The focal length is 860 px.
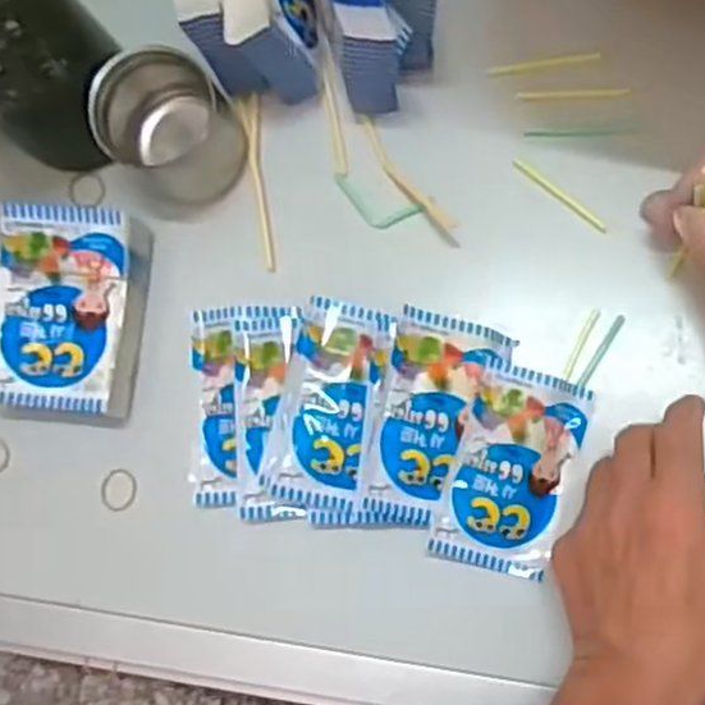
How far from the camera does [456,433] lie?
43.1 centimetres

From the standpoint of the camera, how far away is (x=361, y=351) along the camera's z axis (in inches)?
17.57

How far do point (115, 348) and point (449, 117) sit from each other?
0.725ft

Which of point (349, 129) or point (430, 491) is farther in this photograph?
point (349, 129)

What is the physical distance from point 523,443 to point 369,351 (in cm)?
9.1

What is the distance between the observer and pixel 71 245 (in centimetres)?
49.2

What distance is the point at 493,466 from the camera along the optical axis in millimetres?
428

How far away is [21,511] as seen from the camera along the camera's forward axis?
0.509 meters

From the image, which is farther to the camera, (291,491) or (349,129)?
(349,129)

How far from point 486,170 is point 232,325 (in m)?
0.173

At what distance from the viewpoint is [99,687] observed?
3.785ft

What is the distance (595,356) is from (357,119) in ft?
0.604

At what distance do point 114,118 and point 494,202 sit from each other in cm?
20.6

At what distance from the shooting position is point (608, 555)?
1.155 feet

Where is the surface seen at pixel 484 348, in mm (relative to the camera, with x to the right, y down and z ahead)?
(69, -1, 441)

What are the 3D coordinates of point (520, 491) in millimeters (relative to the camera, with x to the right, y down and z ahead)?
(86, 71, 425)

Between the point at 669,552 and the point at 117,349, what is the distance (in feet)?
0.980

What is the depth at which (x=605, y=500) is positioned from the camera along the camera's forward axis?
367mm

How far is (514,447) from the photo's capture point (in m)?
0.429

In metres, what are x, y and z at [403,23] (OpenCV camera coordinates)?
(0.028, -0.151, 0.431)

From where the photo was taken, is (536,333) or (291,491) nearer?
(291,491)
